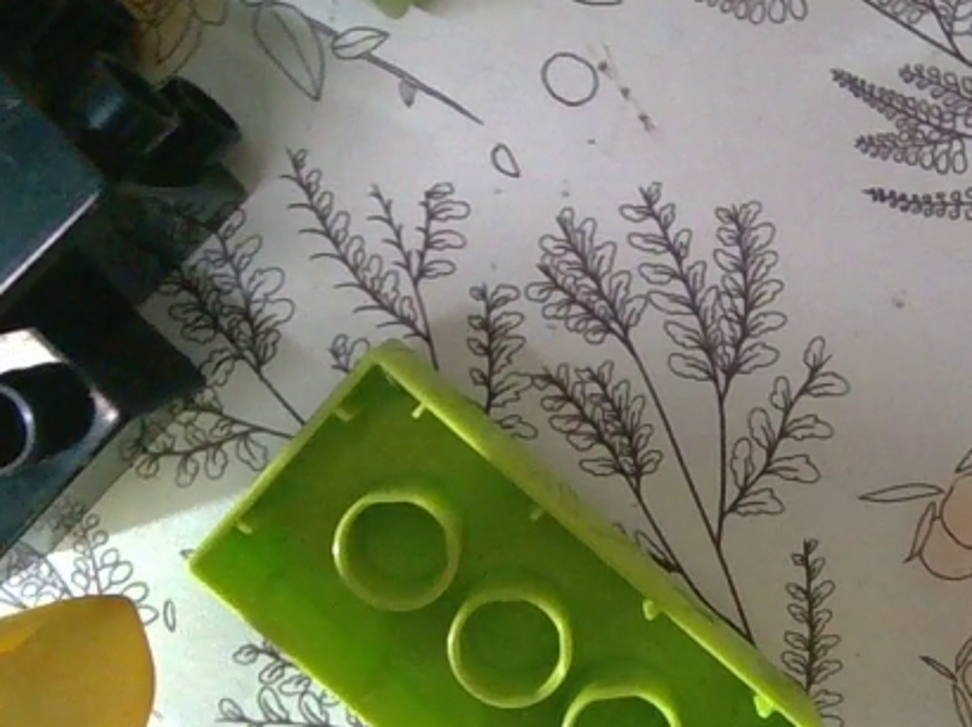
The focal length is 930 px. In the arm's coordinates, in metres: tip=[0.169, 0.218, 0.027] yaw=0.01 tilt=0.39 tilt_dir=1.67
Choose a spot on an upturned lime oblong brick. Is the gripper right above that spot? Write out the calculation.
Upturned lime oblong brick: pixel (510, 631)
Spot straight below the gripper: (578, 595)
Gap right in the image ≈ -0.008 m
Gap up in the image ≈ -0.005 m
Image right, in the arm's axes = (cos(yaw), sin(yaw)) = (cos(0.01), sin(0.01)) = (1.000, 0.010)
Image up, in the arm's axes = (-sin(yaw), cos(yaw)) = (-0.010, 1.000)
Move = gap right * image right + gap up * image up = -0.008 * (1.000, 0.010) + (-0.005) * (-0.010, 1.000) = (-0.008, -0.005) m
New position = tip + move = (0.169, 0.218) + (-0.008, -0.005) = (0.161, 0.213) m
Length of the move = sqrt((-0.008)^2 + (-0.005)^2) = 0.009 m
Lined up (within 0.02 m)? 0.009 < 0.02, so yes
